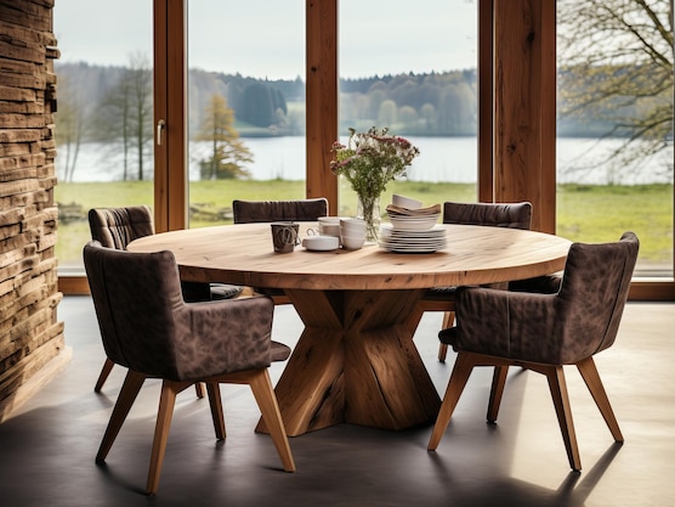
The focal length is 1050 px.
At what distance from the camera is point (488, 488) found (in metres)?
3.39

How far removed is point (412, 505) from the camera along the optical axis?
323 cm

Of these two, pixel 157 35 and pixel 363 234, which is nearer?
pixel 363 234

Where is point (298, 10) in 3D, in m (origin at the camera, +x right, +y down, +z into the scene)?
(-0.27, -1.68, 7.30)

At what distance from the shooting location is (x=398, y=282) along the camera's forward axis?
3439 millimetres

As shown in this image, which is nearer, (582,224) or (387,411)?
(387,411)

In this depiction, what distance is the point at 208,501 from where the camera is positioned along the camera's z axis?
10.7 ft

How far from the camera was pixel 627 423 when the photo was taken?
4.15 m

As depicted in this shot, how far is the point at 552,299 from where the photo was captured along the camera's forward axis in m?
3.50

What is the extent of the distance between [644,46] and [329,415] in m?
4.16

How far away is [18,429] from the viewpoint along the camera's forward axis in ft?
13.4

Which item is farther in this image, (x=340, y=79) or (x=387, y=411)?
(x=340, y=79)

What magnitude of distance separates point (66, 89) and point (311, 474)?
4607 mm

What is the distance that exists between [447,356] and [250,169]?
2.52 m

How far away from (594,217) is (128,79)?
11.0 feet

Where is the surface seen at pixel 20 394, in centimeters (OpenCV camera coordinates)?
(-134, 59, 445)

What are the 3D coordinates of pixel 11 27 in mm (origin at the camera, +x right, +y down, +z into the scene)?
(-1372, -951, 4430)

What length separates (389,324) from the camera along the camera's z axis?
4.22 metres

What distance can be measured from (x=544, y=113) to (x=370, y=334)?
3512 millimetres

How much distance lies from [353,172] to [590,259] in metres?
1.23

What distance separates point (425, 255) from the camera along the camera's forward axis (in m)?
3.87
